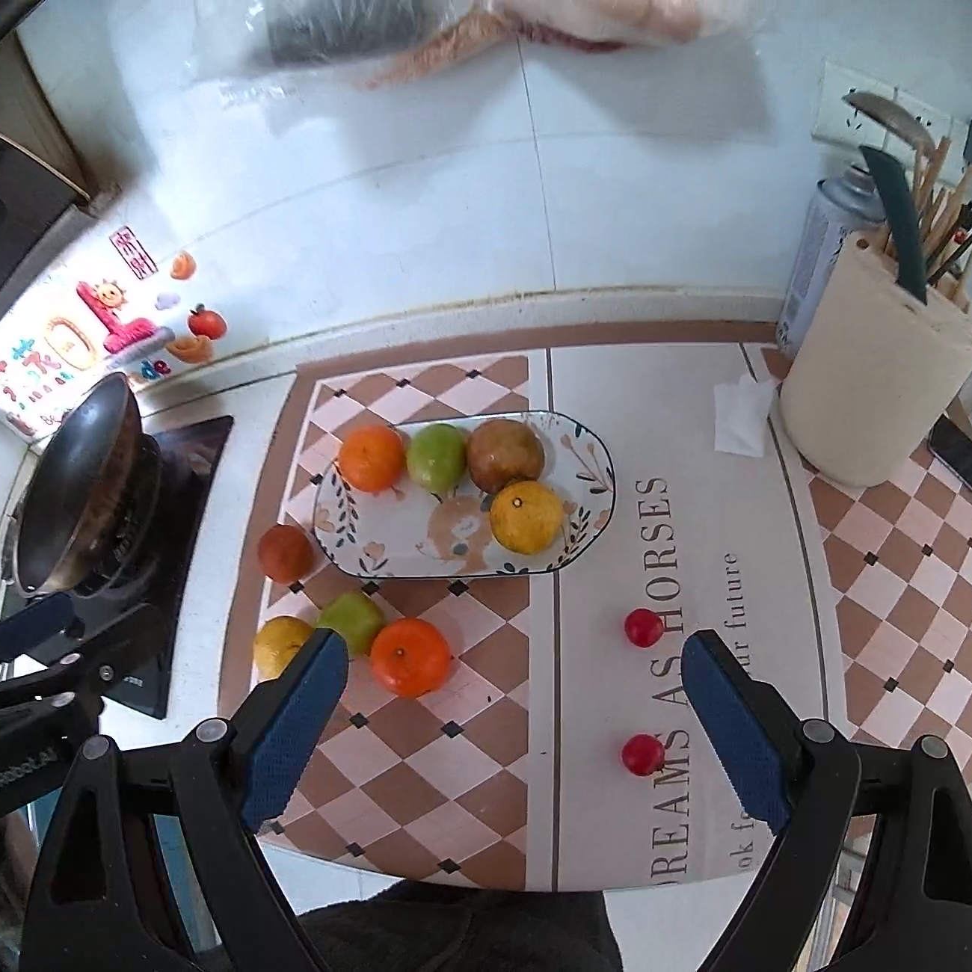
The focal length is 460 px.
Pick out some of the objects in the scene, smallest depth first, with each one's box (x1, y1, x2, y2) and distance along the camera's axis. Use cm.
- metal spray can: [777, 164, 885, 358], 25.9 cm
- small red ball: [621, 734, 666, 777], 28.6 cm
- small red ball: [624, 608, 665, 649], 32.8 cm
- yellow orange fruit: [253, 616, 315, 680], 33.1 cm
- yellow orange fruit: [489, 481, 565, 556], 34.3 cm
- green apple: [316, 591, 386, 659], 34.4 cm
- brown kiwi fruit: [467, 418, 545, 494], 36.8 cm
- green apple: [407, 423, 467, 494], 38.6 cm
- white tissue: [714, 374, 777, 458], 39.5 cm
- white patterned plate: [313, 411, 615, 578], 41.3 cm
- black gas stove: [1, 416, 233, 719], 45.3 cm

